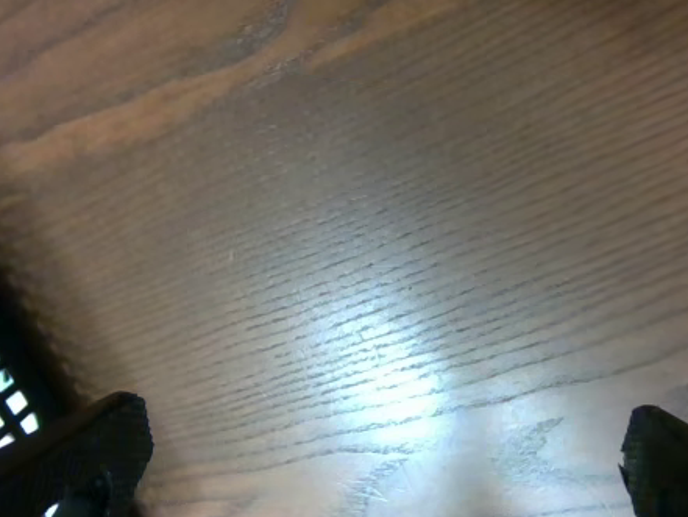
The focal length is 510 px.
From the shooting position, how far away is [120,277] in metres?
0.24

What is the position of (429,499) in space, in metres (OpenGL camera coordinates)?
(0.044, -0.121, -0.253)

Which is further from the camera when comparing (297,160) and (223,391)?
(223,391)

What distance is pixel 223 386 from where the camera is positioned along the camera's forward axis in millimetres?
250

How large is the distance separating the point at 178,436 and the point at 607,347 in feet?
0.69

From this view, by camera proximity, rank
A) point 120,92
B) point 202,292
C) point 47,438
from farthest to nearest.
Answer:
point 202,292 > point 120,92 > point 47,438

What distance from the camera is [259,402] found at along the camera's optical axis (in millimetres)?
250

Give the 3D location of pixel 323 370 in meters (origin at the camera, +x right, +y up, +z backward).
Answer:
(-0.009, -0.052, -0.238)

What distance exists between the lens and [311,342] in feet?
0.77

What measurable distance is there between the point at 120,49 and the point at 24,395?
165mm

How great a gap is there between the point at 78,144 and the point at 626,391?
0.26 meters

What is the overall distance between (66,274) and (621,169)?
0.802ft

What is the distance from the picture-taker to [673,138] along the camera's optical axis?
0.18m

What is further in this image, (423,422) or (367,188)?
(423,422)

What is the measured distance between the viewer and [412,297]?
217 millimetres

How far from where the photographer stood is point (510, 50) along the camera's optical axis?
0.18 metres

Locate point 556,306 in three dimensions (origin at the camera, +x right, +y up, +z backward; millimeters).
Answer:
(90, -20, -208)

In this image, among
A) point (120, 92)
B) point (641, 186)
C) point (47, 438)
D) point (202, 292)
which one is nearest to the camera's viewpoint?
point (47, 438)

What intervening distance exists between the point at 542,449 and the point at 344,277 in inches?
4.91

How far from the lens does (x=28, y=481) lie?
71 millimetres

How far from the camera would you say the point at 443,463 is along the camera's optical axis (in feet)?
0.80

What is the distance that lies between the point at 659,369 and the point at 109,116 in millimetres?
255

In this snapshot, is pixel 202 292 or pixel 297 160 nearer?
pixel 297 160
